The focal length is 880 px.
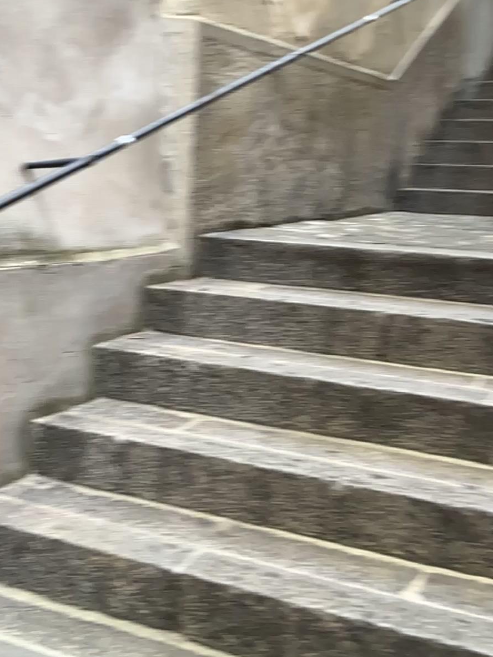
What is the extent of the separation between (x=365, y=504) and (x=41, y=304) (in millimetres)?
1100

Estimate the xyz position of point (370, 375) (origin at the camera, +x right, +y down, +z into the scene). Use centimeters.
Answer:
(34, 13, 249)

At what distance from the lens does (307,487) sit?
2.15 meters

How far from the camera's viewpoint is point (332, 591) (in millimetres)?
1922

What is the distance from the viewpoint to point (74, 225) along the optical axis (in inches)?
108

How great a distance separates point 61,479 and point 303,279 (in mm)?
1055

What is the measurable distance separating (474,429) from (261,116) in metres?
1.93

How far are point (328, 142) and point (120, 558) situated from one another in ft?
9.68

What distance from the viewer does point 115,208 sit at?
9.67 feet

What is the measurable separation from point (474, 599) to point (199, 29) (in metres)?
2.23

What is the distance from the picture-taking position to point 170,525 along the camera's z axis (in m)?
2.21

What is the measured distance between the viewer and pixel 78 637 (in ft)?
6.47

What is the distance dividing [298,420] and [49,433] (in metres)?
0.69

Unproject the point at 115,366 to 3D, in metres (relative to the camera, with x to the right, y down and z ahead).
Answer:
(-0.40, 0.12, 2.69)

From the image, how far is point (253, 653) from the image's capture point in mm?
1907

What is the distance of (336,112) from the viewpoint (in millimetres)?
4573

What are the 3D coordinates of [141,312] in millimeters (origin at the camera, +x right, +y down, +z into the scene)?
(-353, -53, 2951)

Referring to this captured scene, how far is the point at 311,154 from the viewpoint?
14.2 ft
